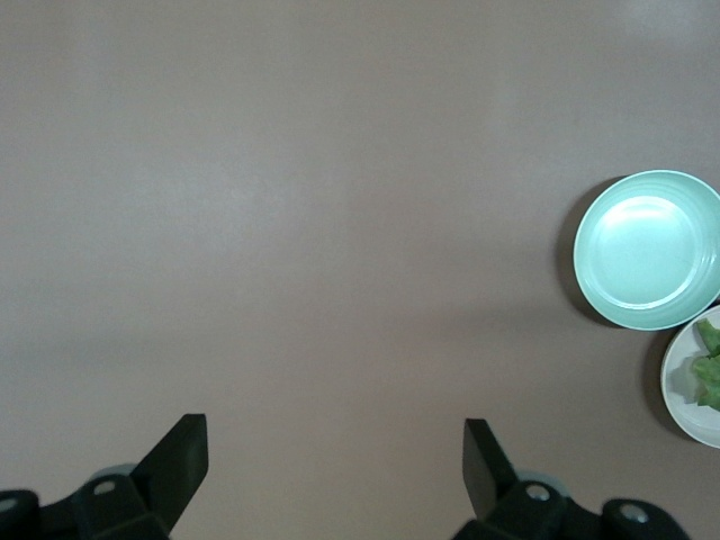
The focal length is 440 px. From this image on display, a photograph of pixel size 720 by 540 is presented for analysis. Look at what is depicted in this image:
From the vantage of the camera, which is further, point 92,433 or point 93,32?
point 92,433

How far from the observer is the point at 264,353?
58.3cm

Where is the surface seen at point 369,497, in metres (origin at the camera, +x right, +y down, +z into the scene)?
(0.008, 0.311, 0.604)

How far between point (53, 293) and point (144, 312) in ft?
0.410

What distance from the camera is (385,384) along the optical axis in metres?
0.585

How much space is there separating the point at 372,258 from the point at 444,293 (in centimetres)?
10.4

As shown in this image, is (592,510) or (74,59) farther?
(592,510)

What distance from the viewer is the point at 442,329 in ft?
1.888

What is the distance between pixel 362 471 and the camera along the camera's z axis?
600mm

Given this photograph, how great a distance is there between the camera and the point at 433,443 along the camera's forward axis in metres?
0.594

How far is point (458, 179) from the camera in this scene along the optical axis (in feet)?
1.811

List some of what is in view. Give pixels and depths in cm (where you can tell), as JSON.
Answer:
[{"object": "lettuce", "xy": [708, 377]}, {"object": "beige plate", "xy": [677, 396], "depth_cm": 57.1}]

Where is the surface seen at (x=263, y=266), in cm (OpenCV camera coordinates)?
(-13.0, -1.1, 56.9)

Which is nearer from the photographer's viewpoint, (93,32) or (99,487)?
(99,487)

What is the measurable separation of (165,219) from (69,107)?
184mm

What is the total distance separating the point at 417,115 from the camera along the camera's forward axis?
543 mm

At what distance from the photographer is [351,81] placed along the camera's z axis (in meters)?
0.540

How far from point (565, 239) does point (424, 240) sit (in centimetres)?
18.1
